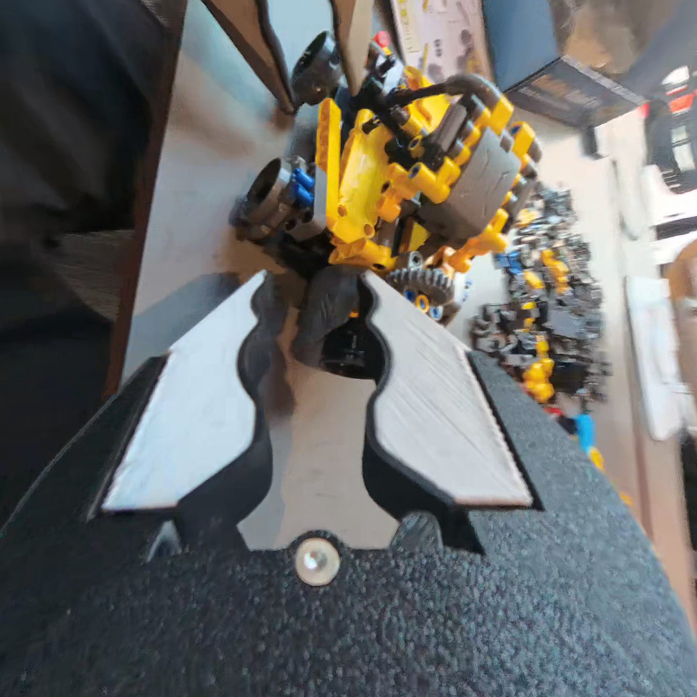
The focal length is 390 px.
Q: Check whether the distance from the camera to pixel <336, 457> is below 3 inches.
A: nope
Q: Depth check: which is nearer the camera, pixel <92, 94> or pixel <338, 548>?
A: pixel <338, 548>
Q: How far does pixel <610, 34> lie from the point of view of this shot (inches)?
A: 13.8 inches
